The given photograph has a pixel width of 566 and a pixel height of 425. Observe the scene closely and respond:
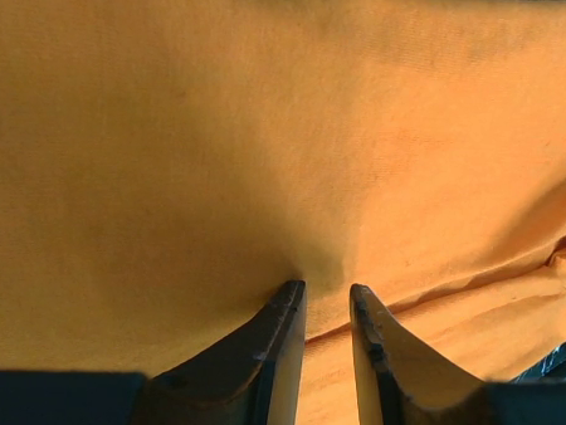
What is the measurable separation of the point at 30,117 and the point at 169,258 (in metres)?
0.043

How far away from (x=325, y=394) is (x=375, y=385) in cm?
11.3

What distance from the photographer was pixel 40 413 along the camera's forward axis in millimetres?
34

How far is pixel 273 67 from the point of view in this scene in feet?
0.328

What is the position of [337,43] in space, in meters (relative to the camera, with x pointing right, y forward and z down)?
(0.012, 0.104, -0.036)

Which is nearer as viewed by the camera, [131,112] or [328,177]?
[131,112]

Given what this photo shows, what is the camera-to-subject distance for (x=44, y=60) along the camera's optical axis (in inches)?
3.17

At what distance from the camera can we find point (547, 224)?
20.3cm

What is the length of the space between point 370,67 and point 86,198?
66 mm

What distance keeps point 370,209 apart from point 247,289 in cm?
4.2

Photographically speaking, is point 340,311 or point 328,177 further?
point 340,311

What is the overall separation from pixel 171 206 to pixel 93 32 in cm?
3.8

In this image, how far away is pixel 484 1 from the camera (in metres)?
0.120

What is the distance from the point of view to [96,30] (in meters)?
0.082

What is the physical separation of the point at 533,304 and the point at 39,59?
268 millimetres

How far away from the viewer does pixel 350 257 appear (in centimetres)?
14.8

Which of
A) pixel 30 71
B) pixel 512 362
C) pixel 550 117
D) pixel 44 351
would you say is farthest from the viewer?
pixel 512 362

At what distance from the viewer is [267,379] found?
0.088 meters

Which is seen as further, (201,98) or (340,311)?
(340,311)

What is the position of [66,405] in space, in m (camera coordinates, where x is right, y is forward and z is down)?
(-0.015, 0.034, 0.013)

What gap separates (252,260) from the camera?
0.128 m

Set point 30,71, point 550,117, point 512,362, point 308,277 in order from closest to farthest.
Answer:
point 30,71 < point 308,277 < point 550,117 < point 512,362

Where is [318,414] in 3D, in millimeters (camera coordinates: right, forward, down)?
(14, 193, 81)
